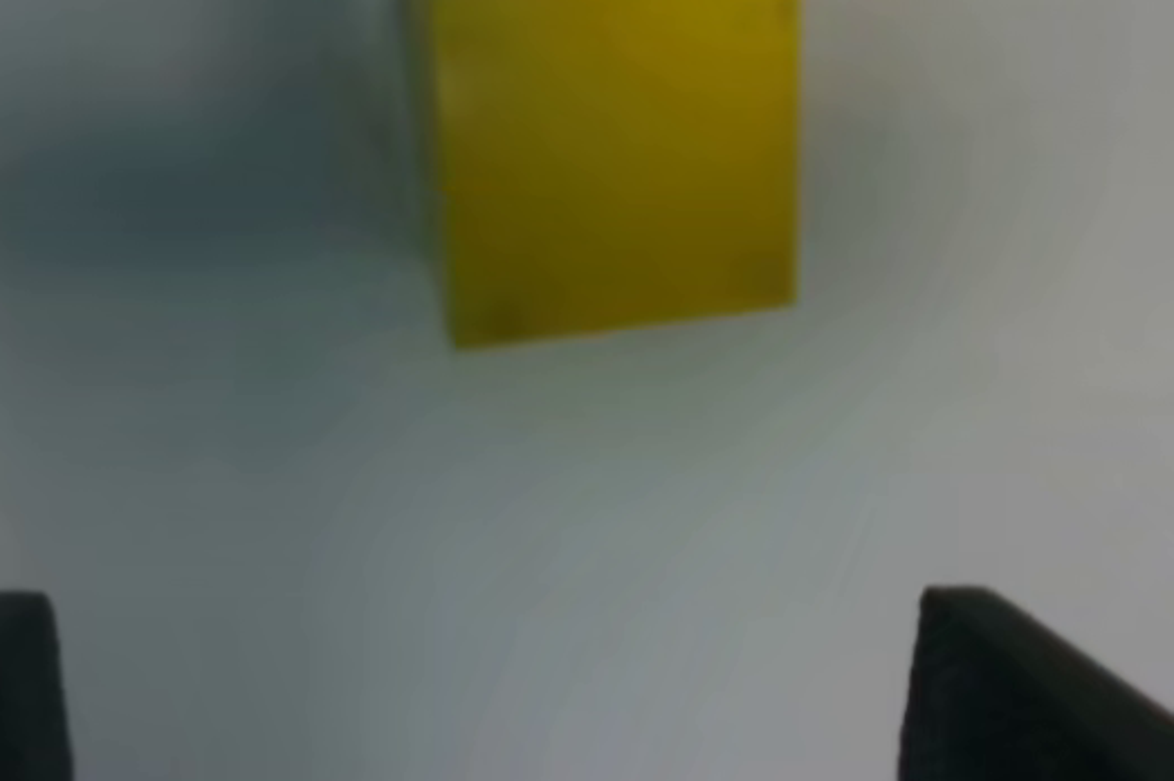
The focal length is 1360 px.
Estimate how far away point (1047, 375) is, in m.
0.218
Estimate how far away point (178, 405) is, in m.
0.205
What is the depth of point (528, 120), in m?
0.157
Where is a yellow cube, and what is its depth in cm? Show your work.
Pixel: (618, 102)
Opposite edges: (436, 159), (797, 138)
Apparent size = sqrt((797 - 436)**2 + (159 - 138)**2) = 362 px
True size ~ 4.2 cm
Depth = focal length * true size / apparent size = 1360 * 4.2 / 362 = 15.8 cm
